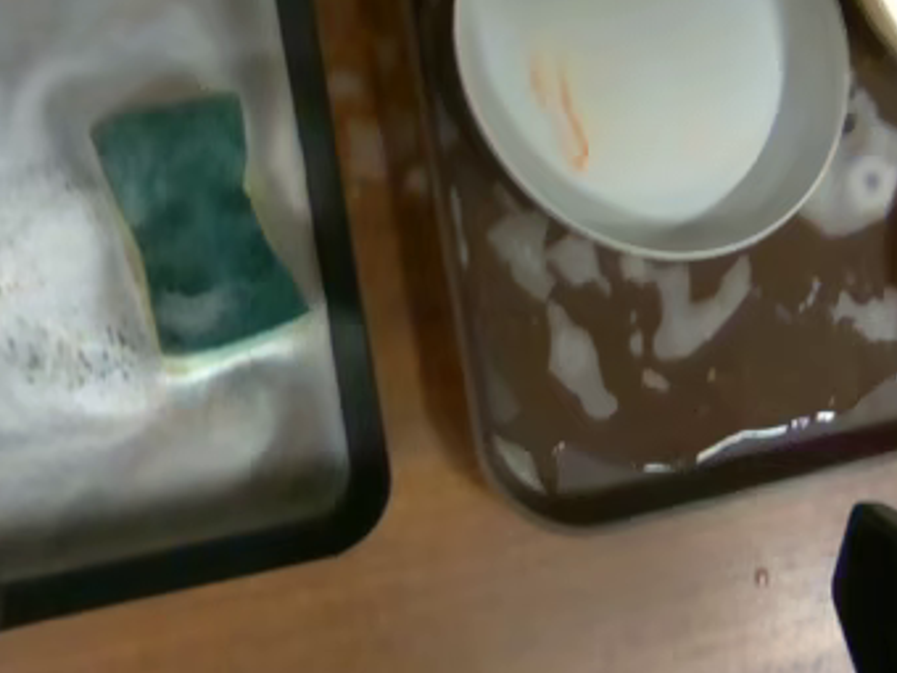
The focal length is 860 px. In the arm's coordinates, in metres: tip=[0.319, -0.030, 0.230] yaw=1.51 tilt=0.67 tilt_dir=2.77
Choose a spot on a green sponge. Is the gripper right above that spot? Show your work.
Green sponge: pixel (170, 146)
Going straight down, the gripper lands at: (273, 446)
Gap right in the picture ≈ -0.041 m
Gap up in the picture ≈ 0.104 m
Picture right, in the arm's axes = (cos(yaw), sin(yaw)) = (cos(1.51), sin(1.51)) = (0.061, 0.998)
Picture up, in the arm's axes = (-sin(yaw), cos(yaw)) = (-0.998, 0.061)
Move = gap right · picture right + gap up · picture up = -0.041 · (0.061, 0.998) + 0.104 · (-0.998, 0.061) = (-0.106, -0.035) m
New position = tip + move = (0.319, -0.030) + (-0.106, -0.035) = (0.213, -0.065) m
Length of the move = √((-0.106)² + (-0.035)²) = 0.112 m
Lined up (within 0.02 m)? 0.112 ≥ 0.02, so no
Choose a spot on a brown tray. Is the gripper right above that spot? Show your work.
Brown tray: pixel (798, 397)
Going straight down, the gripper lands at: (273, 446)
Gap right in the picture ≈ 0.230 m
Gap up in the picture ≈ 0.019 m
Picture right, in the arm's axes = (cos(yaw), sin(yaw)) = (cos(1.51), sin(1.51)) = (0.061, 0.998)
Picture up, in the arm's axes = (-sin(yaw), cos(yaw)) = (-0.998, 0.061)
Move = gap right · picture right + gap up · picture up = 0.230 · (0.061, 0.998) + 0.019 · (-0.998, 0.061) = (-0.005, 0.231) m
New position = tip + move = (0.319, -0.030) + (-0.005, 0.231) = (0.314, 0.201) m
Length of the move = √((-0.005)² + 0.231²) = 0.231 m
Lined up (within 0.02 m)? 0.231 ≥ 0.02, so no
